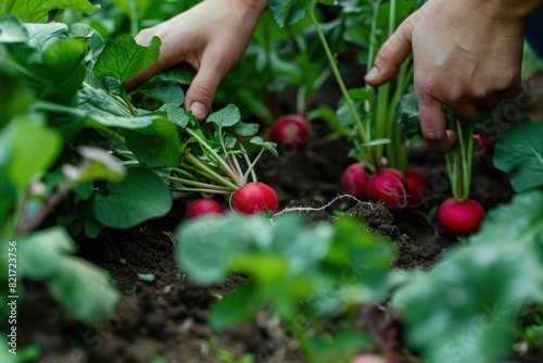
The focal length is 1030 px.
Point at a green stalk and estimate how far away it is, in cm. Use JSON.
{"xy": [338, 75], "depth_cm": 74.3}
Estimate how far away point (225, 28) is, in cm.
71.6
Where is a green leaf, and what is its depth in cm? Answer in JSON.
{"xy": [67, 275], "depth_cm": 48.2}
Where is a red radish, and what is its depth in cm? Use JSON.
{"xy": [461, 216], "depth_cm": 71.8}
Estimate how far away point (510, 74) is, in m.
0.658
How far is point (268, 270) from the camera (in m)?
0.467
